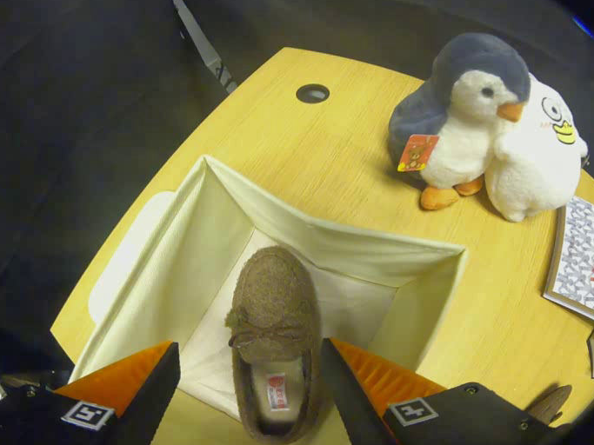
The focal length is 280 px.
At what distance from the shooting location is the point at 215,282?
303mm

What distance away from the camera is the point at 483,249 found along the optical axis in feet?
0.993

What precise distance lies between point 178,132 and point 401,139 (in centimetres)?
76.0

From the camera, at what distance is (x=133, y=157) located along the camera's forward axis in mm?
723

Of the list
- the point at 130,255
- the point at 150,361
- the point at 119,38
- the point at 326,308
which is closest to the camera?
the point at 150,361

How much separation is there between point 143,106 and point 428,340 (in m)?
0.835

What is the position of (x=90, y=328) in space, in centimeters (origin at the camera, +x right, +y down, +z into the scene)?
(-30.9, 18.5, 32.2)

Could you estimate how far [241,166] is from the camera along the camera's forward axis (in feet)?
1.378

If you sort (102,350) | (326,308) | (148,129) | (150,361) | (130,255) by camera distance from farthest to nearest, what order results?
(148,129)
(130,255)
(326,308)
(102,350)
(150,361)

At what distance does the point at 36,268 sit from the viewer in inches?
22.68

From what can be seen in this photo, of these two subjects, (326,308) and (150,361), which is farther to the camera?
(326,308)

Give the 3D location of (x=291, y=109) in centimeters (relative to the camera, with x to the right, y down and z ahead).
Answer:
(-0.3, -21.6, 44.6)

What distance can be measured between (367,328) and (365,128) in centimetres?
31.5

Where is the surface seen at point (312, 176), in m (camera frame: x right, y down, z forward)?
(0.023, -0.073, 0.388)

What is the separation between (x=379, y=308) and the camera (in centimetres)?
29.1

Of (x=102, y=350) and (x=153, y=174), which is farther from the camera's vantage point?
(x=153, y=174)

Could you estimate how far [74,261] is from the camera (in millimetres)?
702

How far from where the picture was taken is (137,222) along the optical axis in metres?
0.387

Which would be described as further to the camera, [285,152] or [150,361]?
[285,152]

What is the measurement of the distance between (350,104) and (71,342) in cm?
63.8

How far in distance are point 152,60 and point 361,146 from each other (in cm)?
61.5

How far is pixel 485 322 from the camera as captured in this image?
269 mm

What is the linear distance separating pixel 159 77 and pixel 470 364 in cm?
94.5
